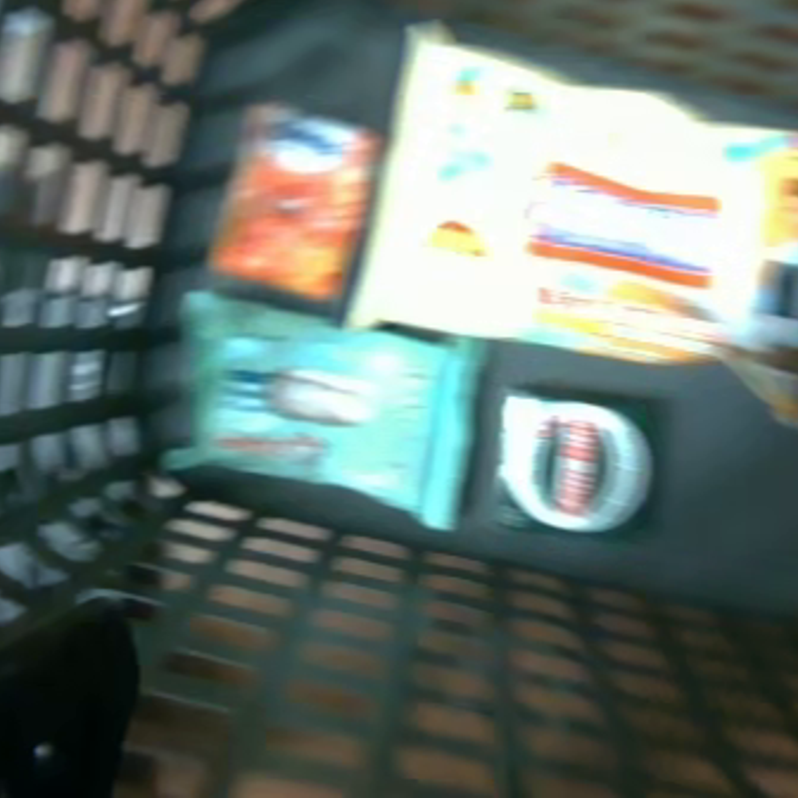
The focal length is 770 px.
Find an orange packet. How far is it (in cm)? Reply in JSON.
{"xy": [293, 200], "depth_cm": 32.6}
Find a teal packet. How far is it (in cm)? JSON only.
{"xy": [317, 419], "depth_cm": 33.0}
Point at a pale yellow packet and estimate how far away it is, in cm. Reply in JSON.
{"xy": [613, 226], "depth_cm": 33.2}
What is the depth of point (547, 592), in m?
0.331
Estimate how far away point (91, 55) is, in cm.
25.6
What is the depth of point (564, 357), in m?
0.357
